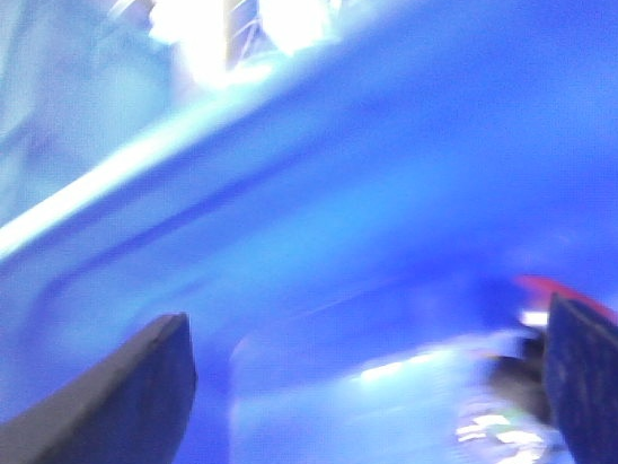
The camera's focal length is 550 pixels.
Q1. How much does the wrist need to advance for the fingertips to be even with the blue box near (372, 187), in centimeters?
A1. 11.9 centimeters

